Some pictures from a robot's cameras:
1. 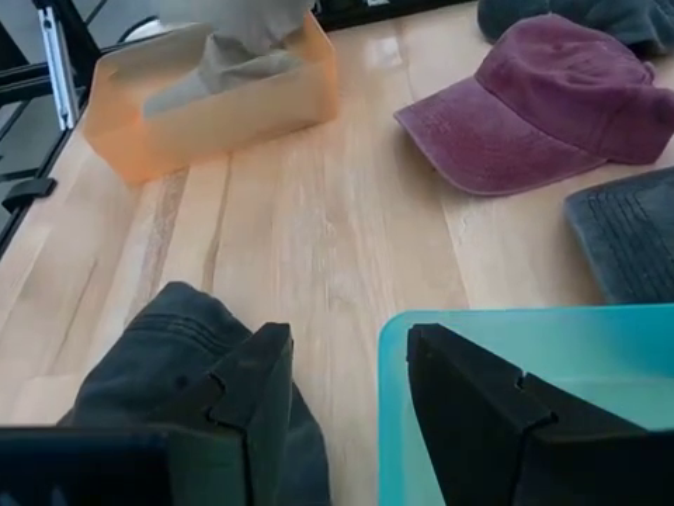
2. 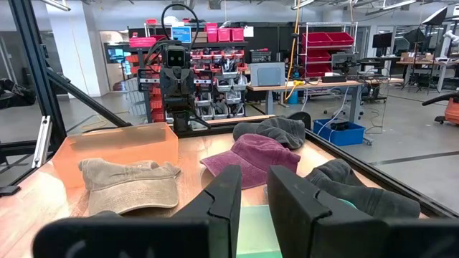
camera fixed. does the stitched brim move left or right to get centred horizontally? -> right
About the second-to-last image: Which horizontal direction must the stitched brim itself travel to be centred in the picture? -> left
